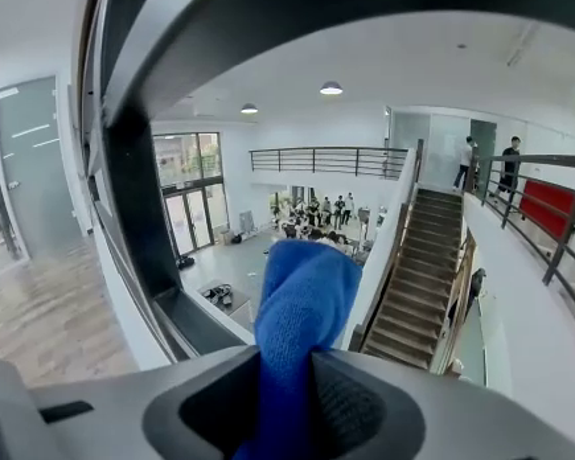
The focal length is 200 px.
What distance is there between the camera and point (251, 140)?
8183 millimetres

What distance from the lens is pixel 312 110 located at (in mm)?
6240

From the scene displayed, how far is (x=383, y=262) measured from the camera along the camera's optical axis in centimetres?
308.3

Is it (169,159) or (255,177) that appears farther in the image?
(255,177)

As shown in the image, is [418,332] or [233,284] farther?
[233,284]

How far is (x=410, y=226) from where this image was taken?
423.9 centimetres

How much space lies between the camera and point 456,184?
5160mm

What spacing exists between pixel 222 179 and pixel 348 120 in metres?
5.10

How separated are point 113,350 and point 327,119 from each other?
7.14 meters

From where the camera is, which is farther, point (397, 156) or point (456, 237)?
point (397, 156)

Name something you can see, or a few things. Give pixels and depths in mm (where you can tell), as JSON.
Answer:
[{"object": "staircase", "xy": [421, 266], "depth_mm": 3619}, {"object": "cloth", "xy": [302, 339]}]

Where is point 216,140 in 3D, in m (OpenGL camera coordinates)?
(-2.744, 3.499, -7.229)

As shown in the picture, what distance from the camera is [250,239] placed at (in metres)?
8.44

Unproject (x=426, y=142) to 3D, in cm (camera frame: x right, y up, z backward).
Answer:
(455.3, 297.6, -561.1)

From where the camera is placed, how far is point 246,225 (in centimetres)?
876.1

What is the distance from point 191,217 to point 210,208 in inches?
36.11

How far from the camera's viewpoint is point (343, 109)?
5669mm

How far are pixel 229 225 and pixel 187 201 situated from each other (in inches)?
83.64
